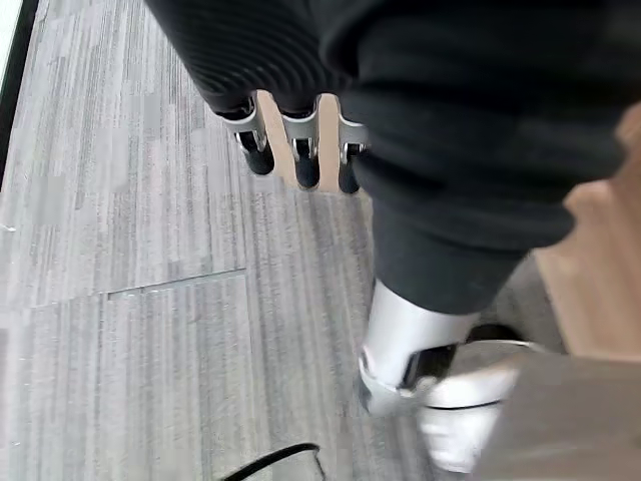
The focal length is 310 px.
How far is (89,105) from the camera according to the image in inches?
33.50

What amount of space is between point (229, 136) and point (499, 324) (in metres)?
0.68

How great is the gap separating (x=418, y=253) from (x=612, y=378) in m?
0.20

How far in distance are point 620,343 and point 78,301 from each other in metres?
0.99

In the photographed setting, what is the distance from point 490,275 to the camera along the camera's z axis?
0.10 m

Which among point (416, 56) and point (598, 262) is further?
point (598, 262)

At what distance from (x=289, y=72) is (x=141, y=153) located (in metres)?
0.85

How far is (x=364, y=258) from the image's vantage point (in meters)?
0.60

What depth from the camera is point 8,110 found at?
892 millimetres

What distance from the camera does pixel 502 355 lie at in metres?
0.21

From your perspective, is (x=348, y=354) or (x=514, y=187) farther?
(x=348, y=354)

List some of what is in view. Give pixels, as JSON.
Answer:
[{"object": "floor", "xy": [119, 251]}]

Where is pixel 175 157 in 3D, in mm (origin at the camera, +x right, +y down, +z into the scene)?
(-362, -240, 747)

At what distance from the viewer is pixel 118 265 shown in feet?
2.29

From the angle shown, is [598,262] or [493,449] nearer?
[493,449]

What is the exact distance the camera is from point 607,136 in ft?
0.22

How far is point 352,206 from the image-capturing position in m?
0.63

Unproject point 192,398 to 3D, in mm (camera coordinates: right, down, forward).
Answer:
(-255, 265, 593)
